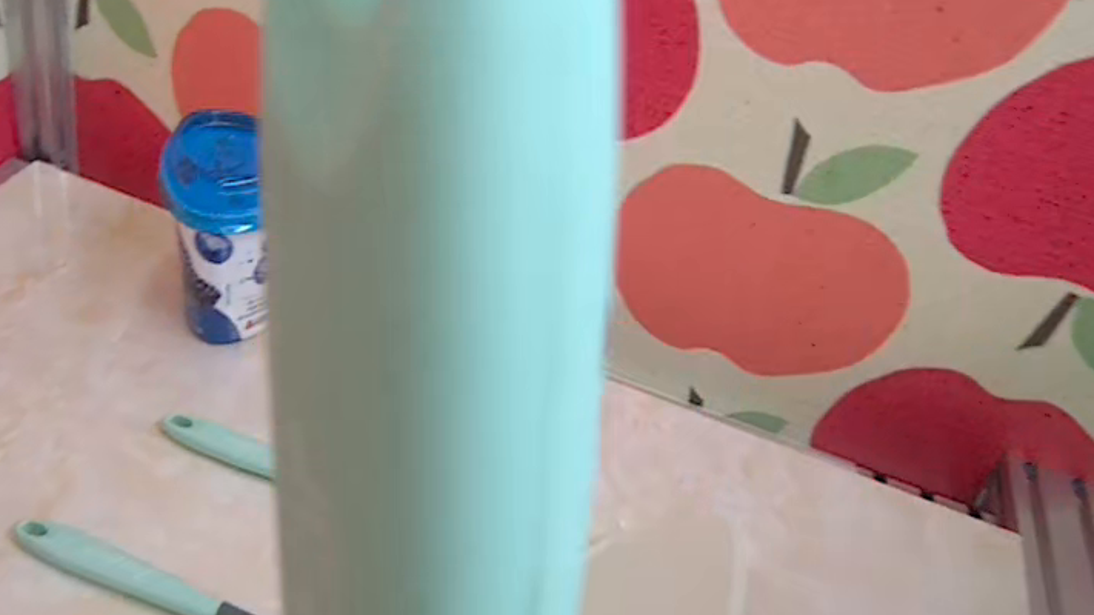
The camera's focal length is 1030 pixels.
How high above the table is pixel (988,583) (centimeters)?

0.0

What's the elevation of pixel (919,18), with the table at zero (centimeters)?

23.7

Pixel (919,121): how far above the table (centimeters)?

18.6

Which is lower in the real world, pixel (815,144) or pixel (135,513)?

pixel (135,513)

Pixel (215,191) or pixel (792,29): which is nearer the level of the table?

pixel (215,191)

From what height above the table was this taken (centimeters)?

41.1

